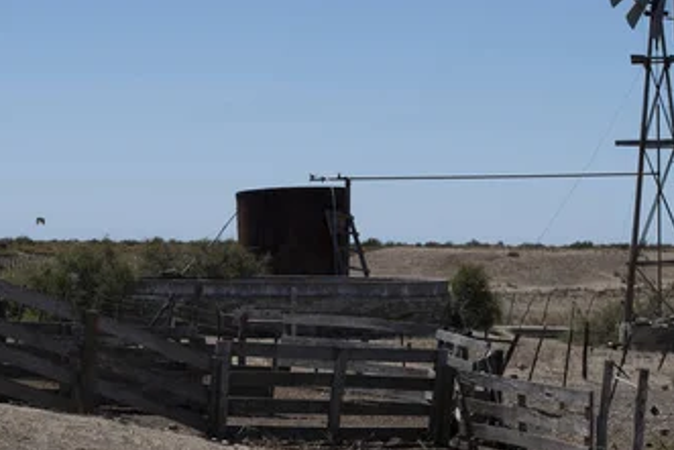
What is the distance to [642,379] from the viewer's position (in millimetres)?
15066

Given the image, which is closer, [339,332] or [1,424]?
[1,424]

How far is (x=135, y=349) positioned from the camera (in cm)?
1845

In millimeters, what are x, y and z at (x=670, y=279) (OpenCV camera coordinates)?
(14688, 2430, 66489)

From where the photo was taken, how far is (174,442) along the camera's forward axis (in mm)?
15662

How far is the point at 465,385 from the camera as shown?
721 inches

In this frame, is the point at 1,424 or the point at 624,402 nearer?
the point at 1,424

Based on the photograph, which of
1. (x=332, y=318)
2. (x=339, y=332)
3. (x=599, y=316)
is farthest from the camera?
(x=599, y=316)

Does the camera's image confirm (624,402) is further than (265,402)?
Yes

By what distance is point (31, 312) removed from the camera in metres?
29.0

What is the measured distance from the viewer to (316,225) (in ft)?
120

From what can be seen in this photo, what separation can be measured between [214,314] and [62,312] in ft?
33.8

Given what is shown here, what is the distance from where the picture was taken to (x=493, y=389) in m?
17.5

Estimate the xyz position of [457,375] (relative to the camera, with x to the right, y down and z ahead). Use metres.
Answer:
(1.44, 1.81, 18.35)

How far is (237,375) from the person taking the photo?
1831cm

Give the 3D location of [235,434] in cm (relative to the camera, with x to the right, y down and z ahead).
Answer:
(-119, 247, 1813)

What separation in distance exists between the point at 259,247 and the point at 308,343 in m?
17.2

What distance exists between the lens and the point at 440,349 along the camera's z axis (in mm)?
18496

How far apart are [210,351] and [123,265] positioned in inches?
622

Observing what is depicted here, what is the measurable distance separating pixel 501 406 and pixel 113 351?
4614 mm

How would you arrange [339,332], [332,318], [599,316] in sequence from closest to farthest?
[332,318], [339,332], [599,316]

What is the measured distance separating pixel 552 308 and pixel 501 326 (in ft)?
51.8

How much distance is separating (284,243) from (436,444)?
734 inches
